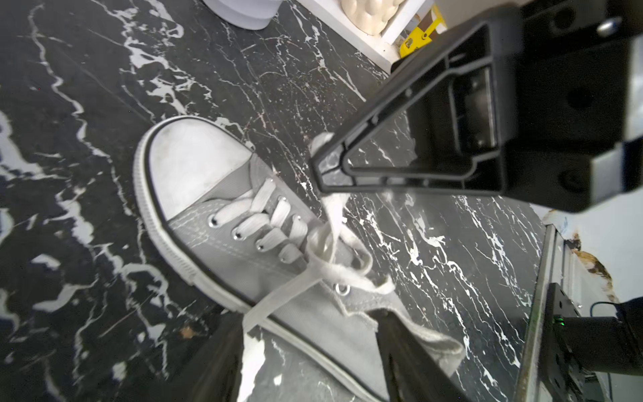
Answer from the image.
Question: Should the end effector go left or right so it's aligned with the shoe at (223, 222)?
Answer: left

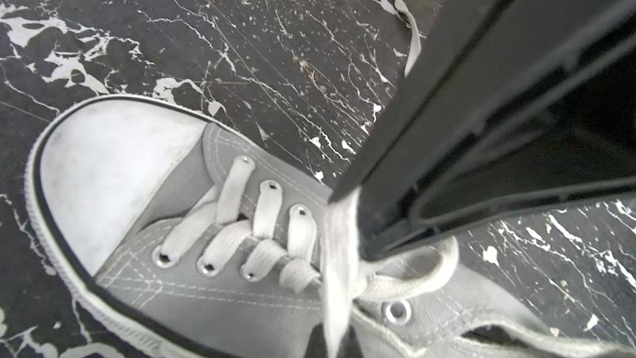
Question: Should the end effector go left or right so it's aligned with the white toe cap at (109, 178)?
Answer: left

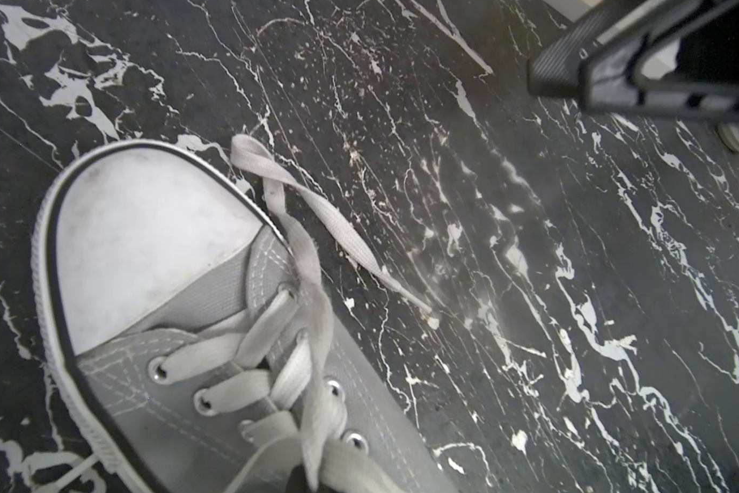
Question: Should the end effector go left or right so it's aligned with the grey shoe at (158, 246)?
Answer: left

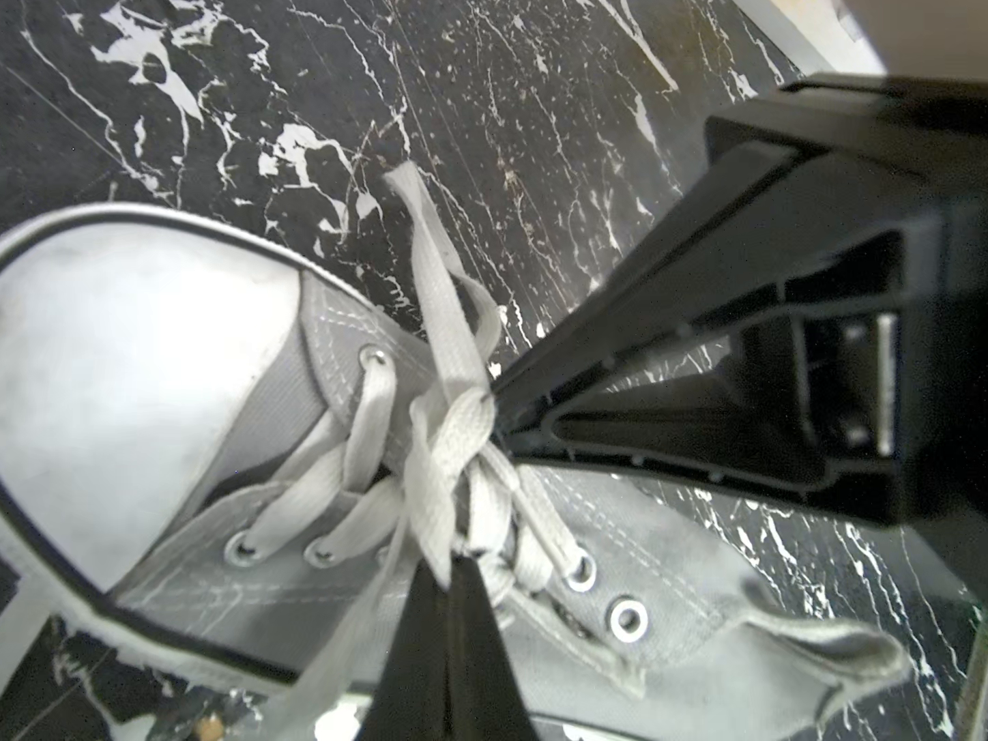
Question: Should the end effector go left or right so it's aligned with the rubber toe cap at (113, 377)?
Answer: left

